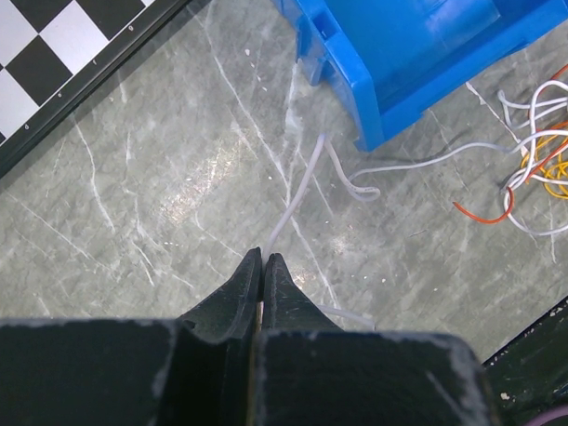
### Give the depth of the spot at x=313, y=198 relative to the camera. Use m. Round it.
Around 0.29 meters.

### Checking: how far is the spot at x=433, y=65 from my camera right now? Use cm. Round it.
Around 27 centimeters.

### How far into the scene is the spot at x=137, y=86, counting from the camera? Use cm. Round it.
Around 28 centimeters.

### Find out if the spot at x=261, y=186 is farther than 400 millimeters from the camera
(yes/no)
No.

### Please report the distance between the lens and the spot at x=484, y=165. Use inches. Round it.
Around 11 inches.

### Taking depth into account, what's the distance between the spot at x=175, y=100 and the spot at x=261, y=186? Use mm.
Around 94 millimeters.

